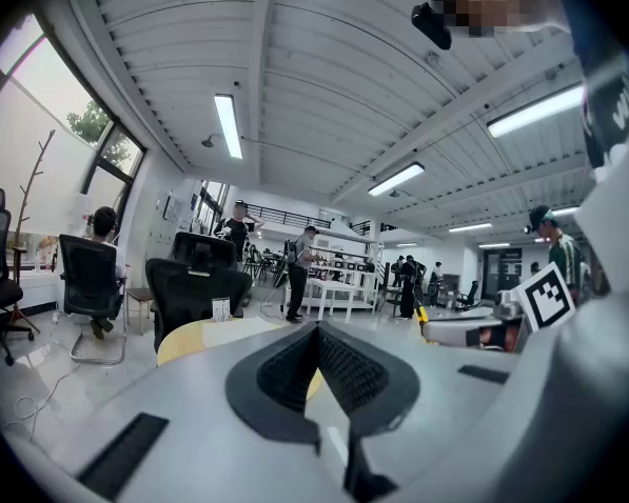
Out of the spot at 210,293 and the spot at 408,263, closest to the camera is the spot at 210,293.
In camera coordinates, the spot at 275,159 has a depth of 9 feet.
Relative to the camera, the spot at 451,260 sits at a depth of 15 feet.
